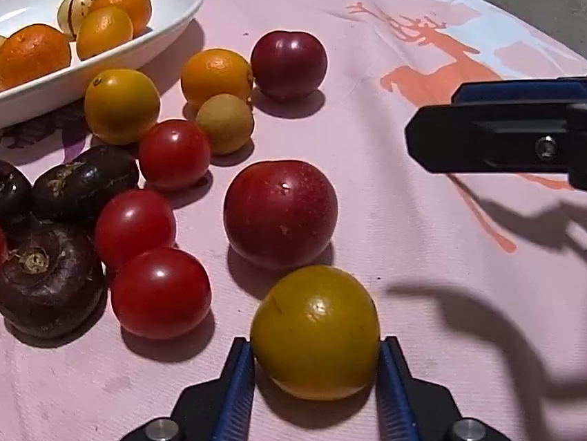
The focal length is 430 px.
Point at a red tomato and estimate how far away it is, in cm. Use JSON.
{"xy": [160, 291], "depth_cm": 11.6}
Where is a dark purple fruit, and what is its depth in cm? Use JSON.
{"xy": [49, 285], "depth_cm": 11.8}
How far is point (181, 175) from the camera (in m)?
0.162
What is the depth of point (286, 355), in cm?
10.6
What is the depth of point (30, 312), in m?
0.113
